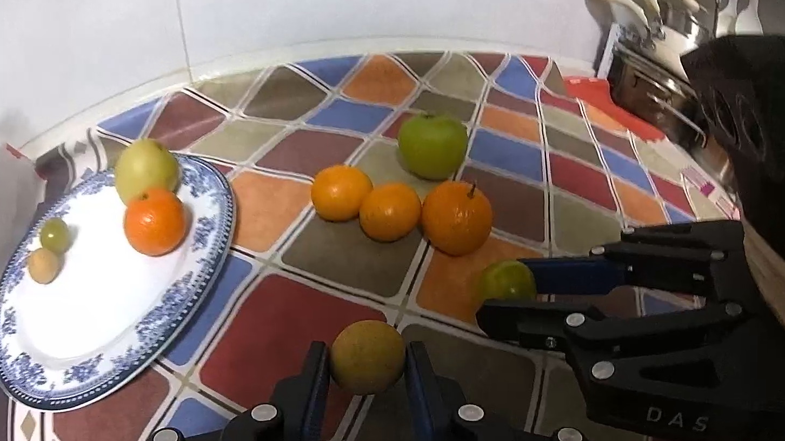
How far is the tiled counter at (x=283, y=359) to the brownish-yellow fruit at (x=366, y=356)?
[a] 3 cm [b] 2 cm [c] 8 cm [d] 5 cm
[d] 5 cm
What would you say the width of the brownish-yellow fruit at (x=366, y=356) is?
3 cm
